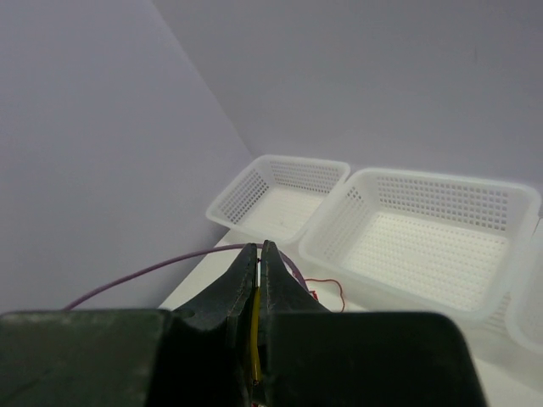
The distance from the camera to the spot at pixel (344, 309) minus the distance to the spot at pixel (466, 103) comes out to 13 cm.
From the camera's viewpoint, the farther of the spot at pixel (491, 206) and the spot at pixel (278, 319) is the spot at pixel (491, 206).
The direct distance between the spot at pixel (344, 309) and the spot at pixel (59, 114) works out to 71 cm.
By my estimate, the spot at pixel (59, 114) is 70 cm from the camera.
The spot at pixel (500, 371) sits 45 cm from the camera.
